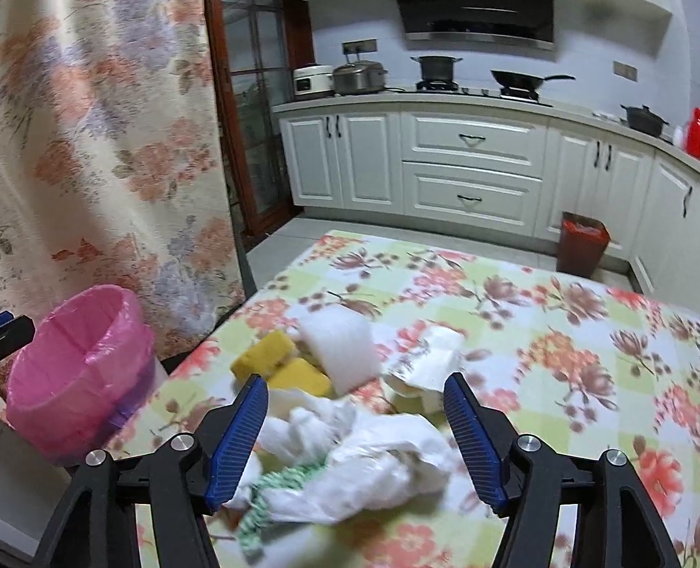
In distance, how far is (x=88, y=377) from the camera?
0.228 metres

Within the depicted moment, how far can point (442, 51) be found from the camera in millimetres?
1523

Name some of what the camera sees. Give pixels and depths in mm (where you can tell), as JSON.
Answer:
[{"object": "green-and-white net", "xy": [255, 519]}, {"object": "counter", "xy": [577, 117], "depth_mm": 1002}, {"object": "crumpled white bag", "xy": [369, 466], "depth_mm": 160}, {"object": "white foam block", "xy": [340, 347], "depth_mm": 274}]

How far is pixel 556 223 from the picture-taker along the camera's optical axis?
1.347 metres

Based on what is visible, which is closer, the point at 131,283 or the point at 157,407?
the point at 157,407

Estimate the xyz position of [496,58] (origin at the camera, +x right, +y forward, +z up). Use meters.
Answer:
(0.855, 1.400, 1.361)

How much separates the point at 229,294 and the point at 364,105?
1275 mm

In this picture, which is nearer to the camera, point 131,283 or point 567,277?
point 567,277

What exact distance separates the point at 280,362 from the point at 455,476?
0.580 feet

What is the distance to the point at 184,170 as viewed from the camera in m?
0.534

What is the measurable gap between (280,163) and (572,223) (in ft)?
6.093

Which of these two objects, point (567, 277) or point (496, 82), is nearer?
point (567, 277)

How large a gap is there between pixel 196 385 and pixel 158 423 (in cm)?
6.1

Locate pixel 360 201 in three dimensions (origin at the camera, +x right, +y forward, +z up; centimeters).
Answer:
(5.8, 183.5, 48.9)

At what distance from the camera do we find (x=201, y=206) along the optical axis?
0.593 metres

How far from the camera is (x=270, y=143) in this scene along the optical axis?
2004 millimetres

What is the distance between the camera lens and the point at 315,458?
0.667 feet

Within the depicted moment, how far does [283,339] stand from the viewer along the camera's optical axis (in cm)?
27.8
